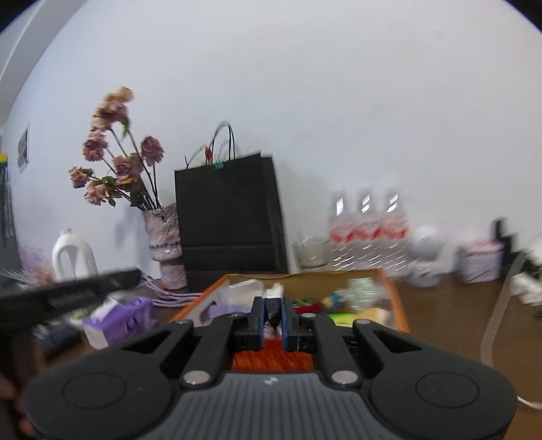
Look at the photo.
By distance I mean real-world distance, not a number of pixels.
(1) Kindly provide the distance between the point at x=121, y=330 and the point at x=143, y=134.
Solution: ~64.4 centimeters
(2) Taking 37 centimeters as the threshold, is the black paper bag beyond it from the camera?
Solution: yep
(3) Find the distance between the point at x=93, y=237 and the point at x=354, y=206.
Solution: ~108.9 centimeters
